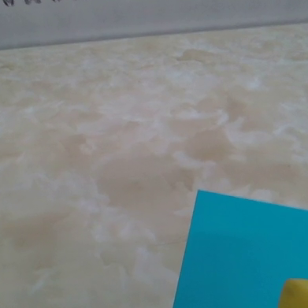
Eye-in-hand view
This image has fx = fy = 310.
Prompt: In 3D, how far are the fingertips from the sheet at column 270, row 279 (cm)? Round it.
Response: The gap is 12 cm.

